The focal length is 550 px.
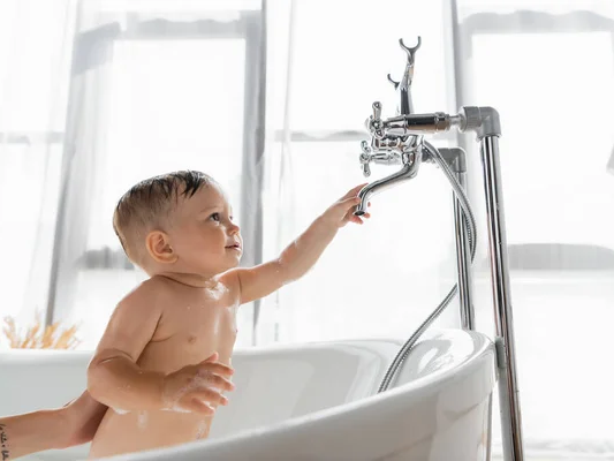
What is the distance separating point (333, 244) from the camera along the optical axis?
1.72m

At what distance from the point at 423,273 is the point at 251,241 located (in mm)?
541

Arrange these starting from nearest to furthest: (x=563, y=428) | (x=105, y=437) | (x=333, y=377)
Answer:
(x=105, y=437) < (x=333, y=377) < (x=563, y=428)

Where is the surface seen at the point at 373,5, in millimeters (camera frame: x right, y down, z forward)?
(222, -747, 1814)

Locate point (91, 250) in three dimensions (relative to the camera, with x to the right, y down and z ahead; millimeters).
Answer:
(-688, 64, 1769)

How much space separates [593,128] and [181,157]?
51.9 inches

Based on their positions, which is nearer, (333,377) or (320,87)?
(333,377)

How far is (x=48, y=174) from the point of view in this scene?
5.99 feet

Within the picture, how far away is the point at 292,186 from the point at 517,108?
0.76 meters

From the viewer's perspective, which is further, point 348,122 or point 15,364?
point 348,122

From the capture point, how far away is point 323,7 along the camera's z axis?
183cm

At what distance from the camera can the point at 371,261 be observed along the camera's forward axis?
1.69 meters

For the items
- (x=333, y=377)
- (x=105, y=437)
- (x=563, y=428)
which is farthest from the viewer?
(x=563, y=428)

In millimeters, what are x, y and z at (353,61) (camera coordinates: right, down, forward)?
(151, -554, 1796)

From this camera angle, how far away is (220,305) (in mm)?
903

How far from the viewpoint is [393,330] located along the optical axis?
5.41 feet

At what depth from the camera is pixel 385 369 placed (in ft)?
3.22

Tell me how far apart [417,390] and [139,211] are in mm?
517

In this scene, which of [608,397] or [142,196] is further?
[608,397]

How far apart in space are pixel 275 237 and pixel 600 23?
1.25 m

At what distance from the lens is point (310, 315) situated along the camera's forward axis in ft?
5.52

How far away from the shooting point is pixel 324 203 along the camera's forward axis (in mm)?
1733

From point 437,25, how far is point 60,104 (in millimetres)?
1283
